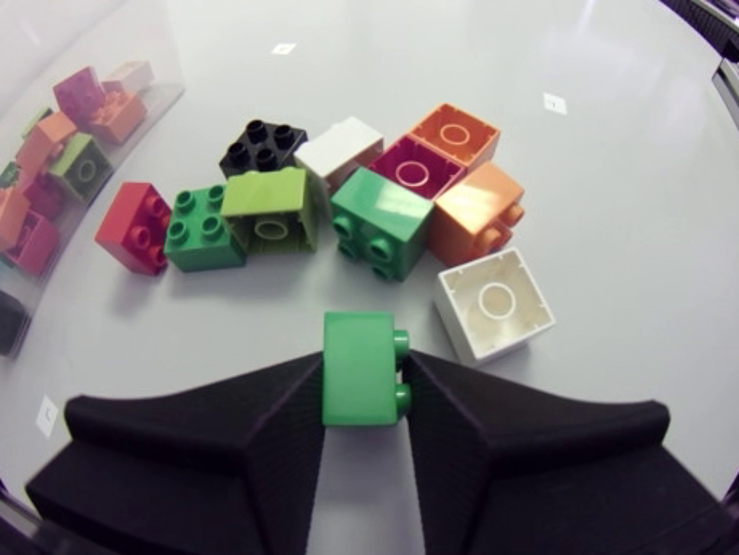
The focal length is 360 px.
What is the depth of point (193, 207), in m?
0.143
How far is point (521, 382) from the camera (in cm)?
12.2
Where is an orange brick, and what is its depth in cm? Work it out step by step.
Position in the image: (478, 212)
Edge pixels: (452, 188), (498, 248)
Size in pixels = √((498 - 452)² + (248 - 188)²) = 76 px
Real size ≈ 2.7 cm
Distance from the camera = focal length × real size / size in pixels = 360 × 2.7 / 76 = 12.8 cm
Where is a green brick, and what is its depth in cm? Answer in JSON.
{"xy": [359, 353], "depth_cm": 9.7}
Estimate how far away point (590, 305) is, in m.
0.134
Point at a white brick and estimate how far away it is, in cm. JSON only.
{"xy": [492, 308], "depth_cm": 11.5}
